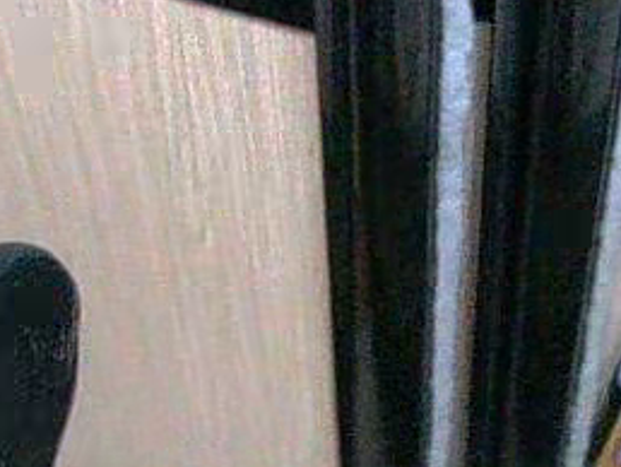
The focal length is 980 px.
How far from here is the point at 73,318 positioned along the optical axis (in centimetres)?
10.2

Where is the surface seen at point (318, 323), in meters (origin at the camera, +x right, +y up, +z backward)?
(0.004, -0.034, -0.360)

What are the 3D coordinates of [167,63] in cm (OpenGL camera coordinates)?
(-4.9, 5.9, -34.2)

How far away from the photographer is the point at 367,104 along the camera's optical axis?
0.284 m

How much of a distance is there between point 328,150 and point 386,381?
0.094 meters

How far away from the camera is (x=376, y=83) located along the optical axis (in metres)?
0.278

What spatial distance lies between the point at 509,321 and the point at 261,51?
0.404ft

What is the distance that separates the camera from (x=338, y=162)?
30.0cm

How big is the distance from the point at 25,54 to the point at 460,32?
211mm

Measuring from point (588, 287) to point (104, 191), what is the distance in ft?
0.677

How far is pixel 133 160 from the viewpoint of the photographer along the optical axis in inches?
15.23

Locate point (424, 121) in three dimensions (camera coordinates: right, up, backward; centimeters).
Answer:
(3.3, 3.1, -27.8)

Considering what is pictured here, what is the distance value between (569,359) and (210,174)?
5.64 inches

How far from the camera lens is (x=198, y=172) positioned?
36.1 cm

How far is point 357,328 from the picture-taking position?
0.336m

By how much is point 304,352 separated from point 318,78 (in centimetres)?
12.9

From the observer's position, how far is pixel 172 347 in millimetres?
445

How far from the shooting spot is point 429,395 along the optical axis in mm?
341
